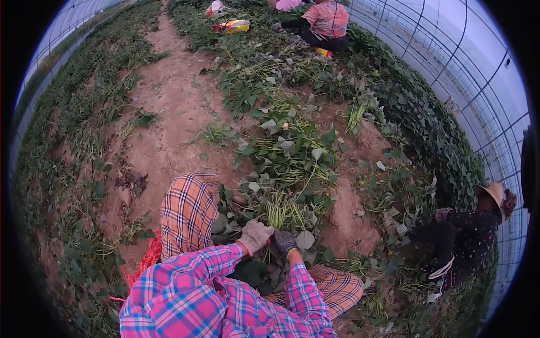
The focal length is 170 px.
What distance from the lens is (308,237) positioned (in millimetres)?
514

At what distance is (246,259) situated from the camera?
1.639ft

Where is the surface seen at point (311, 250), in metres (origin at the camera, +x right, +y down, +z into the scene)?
(0.183, 0.382, 0.733)

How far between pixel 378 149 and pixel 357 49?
227.0cm

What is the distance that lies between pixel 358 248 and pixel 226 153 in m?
0.887

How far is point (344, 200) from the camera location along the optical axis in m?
0.793

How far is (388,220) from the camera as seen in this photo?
33.34 inches

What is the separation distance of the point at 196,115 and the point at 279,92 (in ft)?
1.854

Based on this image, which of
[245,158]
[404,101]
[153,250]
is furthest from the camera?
[404,101]

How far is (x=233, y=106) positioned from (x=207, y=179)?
671 mm

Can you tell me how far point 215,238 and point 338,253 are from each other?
0.593 m

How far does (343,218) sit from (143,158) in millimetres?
1123

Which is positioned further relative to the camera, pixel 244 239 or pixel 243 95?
pixel 243 95

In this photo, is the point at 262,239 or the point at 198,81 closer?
the point at 262,239

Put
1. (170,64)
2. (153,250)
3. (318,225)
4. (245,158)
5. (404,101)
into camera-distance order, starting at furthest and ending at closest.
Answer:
(170,64)
(404,101)
(245,158)
(318,225)
(153,250)

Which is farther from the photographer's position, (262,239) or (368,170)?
(368,170)

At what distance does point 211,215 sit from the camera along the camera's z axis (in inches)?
16.57

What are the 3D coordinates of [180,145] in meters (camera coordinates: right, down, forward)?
(-0.533, -0.133, 0.887)

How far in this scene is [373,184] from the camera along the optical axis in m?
0.723

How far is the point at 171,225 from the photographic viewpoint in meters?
0.337

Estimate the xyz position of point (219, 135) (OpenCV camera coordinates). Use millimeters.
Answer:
(-294, -188, 910)

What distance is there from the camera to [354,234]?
0.755 meters

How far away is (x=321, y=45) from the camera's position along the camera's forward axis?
4.197 ft
